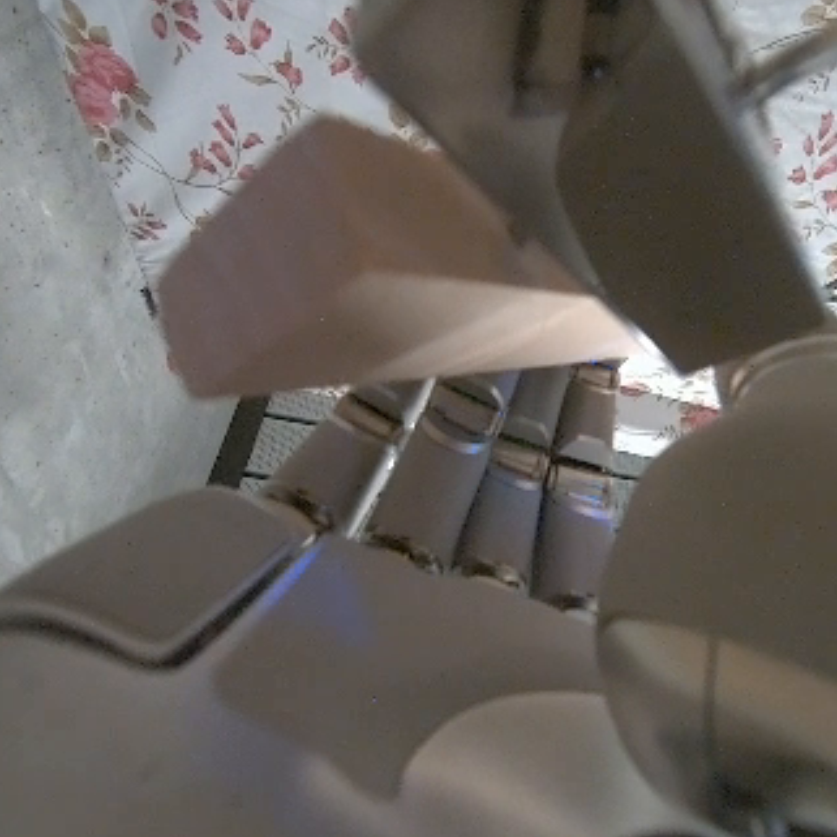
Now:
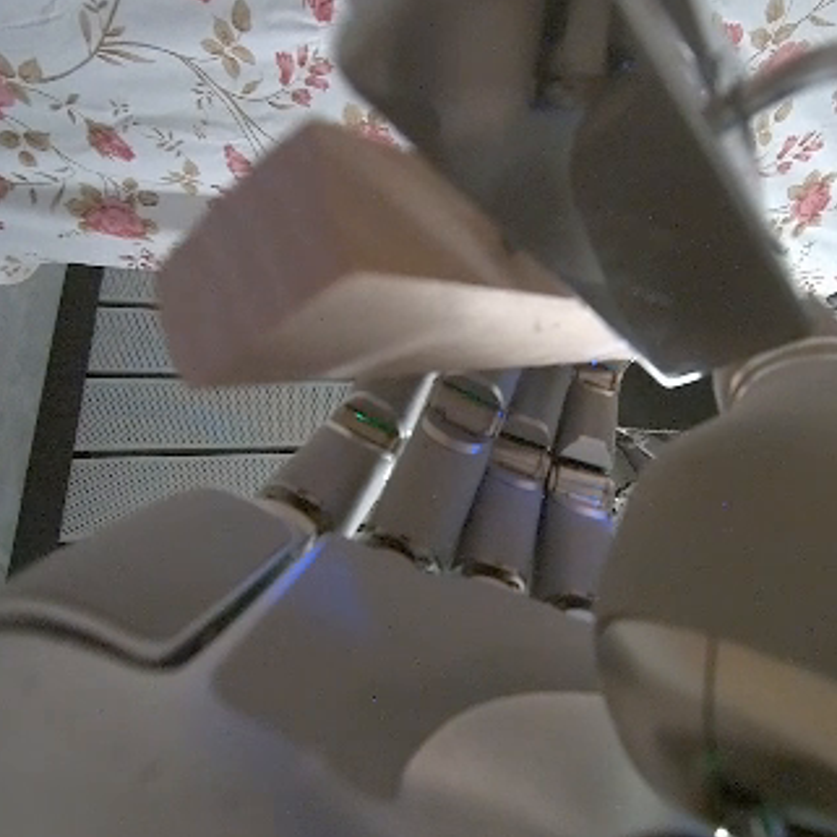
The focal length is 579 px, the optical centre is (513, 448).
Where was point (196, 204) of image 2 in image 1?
hidden
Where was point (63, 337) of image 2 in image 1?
[231, 438]
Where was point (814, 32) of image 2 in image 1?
out of view
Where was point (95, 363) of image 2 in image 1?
[252, 464]
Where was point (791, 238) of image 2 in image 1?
out of view
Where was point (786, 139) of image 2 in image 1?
out of view
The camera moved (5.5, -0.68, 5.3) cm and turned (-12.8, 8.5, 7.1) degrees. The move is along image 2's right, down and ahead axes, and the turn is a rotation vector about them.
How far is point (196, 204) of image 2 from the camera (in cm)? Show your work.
Same point in image 1: hidden, so can't triangulate
Estimated depth ≈ 70.3 cm
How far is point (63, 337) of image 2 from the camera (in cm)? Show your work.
Same point in image 1: (231, 438)
Lens distortion: small, but non-square pixels can throw off triangulation
Estimated depth ≈ 140.4 cm
